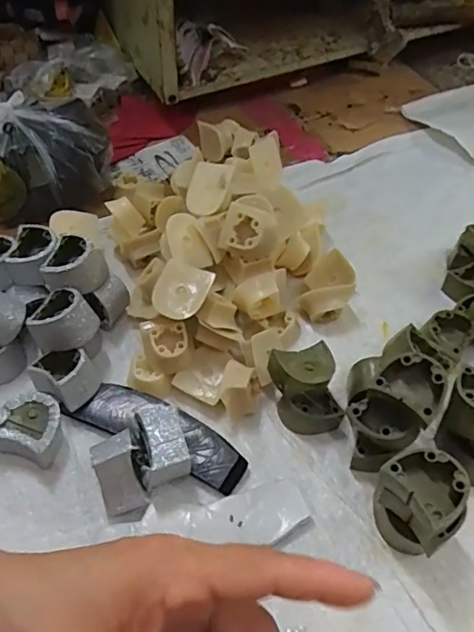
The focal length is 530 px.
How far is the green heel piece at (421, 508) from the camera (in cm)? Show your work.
Edges: (428, 447), (428, 557)
Physical size ≈ 7.1 cm
Size in the image = 557 - 447 = 110 px
Depth = focal length · physical size / size in the image = 530 · 7.1 / 110 = 34.2 cm
